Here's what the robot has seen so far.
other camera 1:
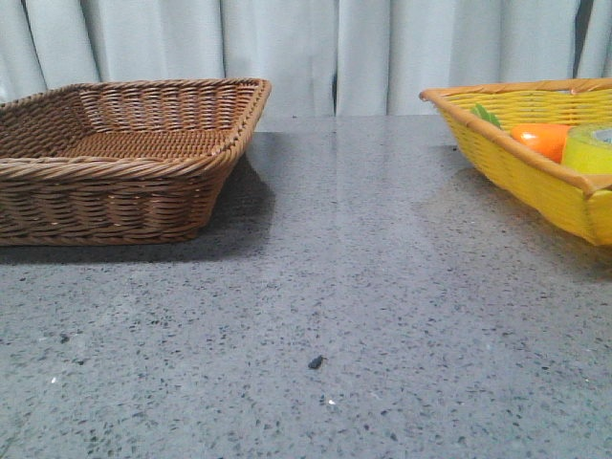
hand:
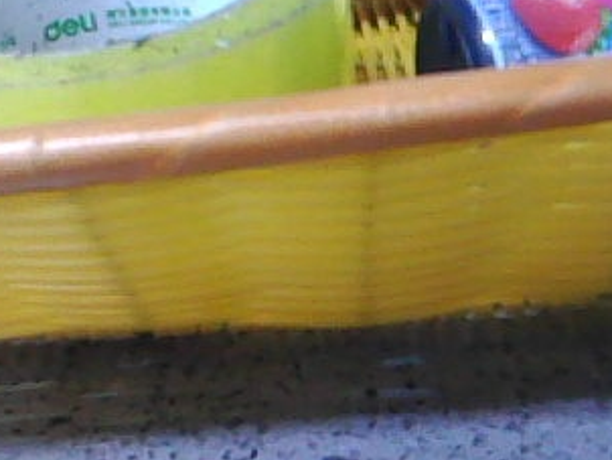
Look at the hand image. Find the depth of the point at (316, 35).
192 mm
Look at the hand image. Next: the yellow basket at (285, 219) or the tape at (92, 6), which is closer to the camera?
The yellow basket
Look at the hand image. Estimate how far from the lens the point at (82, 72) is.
173 mm
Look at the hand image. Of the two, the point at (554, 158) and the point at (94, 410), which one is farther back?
The point at (94, 410)
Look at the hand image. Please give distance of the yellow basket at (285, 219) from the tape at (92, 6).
131 mm
